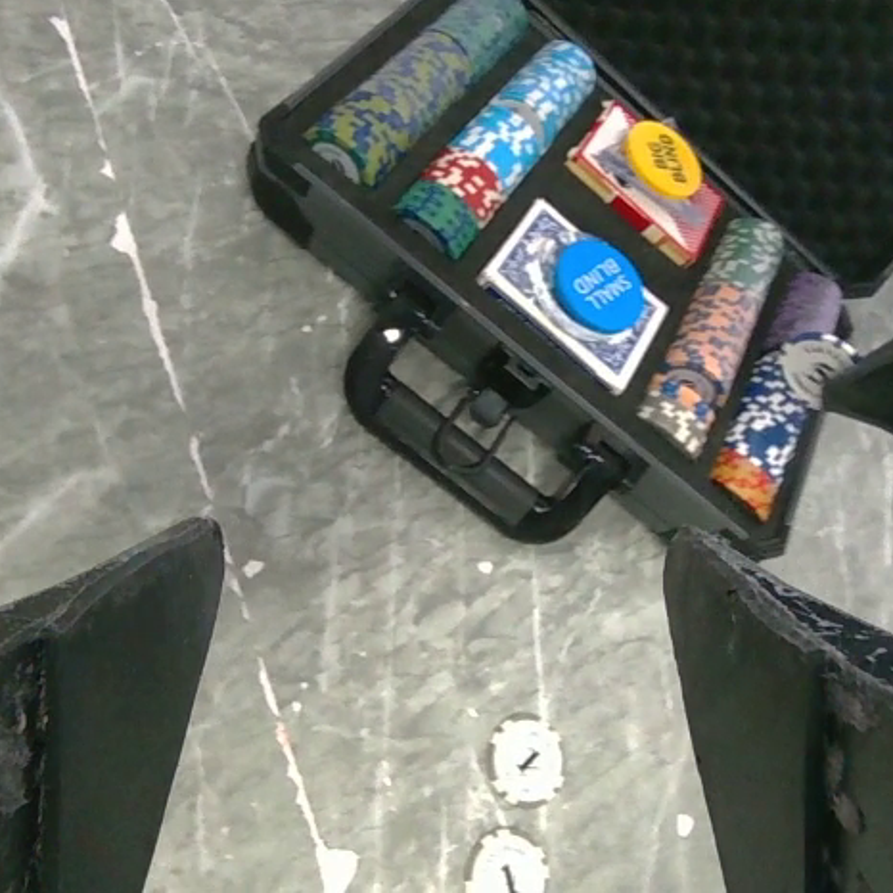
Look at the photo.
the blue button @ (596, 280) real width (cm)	5.0
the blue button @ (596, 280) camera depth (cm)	40.2
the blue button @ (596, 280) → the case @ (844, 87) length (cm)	26.0
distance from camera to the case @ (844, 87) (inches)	20.6
